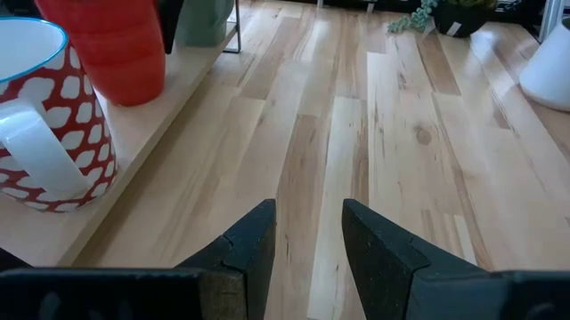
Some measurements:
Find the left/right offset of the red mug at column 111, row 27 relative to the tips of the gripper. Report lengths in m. Left 0.149 meters.
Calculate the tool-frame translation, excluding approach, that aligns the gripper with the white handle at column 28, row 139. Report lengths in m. Left 0.129 meters and up 0.021 meters.
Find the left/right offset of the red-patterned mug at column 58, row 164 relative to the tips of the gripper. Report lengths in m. Left 0.126 meters.
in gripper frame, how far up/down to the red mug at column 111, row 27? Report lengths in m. Up 0.079 meters.
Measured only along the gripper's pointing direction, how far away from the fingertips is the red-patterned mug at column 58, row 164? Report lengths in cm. Approx. 3.8 centimeters.
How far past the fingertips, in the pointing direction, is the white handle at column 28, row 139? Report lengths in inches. Approx. 1.2 inches.
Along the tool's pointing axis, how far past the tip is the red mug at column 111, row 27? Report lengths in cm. Approx. 15.1 centimeters.
